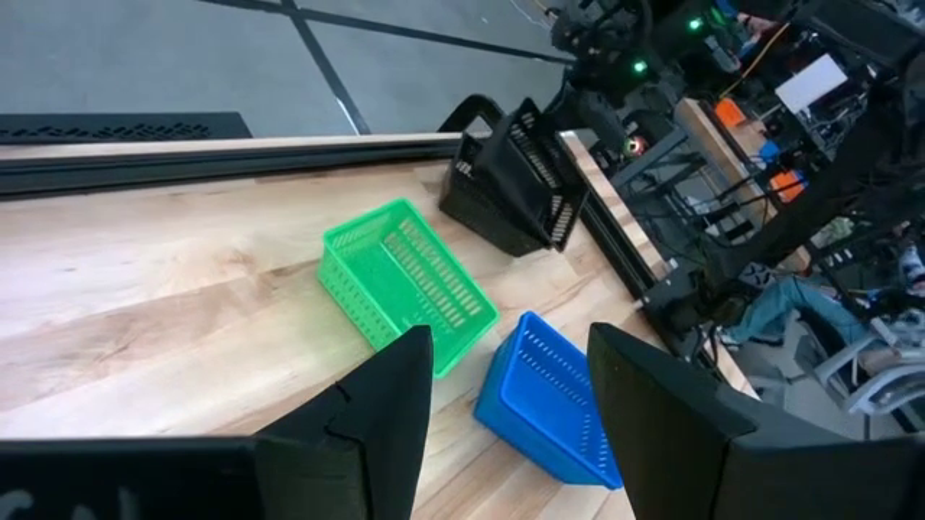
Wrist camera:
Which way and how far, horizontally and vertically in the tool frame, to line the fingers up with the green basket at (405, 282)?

75 mm left, 126 mm down.

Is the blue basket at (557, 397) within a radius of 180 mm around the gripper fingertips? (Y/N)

N.

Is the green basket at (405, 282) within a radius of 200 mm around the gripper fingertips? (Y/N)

N.

